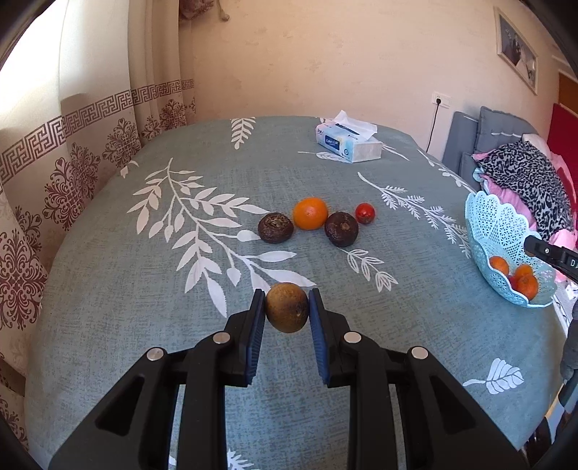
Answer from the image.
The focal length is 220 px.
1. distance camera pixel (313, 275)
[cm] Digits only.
21.7
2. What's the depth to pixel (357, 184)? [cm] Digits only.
34.8
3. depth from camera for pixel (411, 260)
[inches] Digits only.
9.2
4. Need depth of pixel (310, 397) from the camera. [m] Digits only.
0.130
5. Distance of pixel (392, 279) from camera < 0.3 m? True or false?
True
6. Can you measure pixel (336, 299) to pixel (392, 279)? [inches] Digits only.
2.7
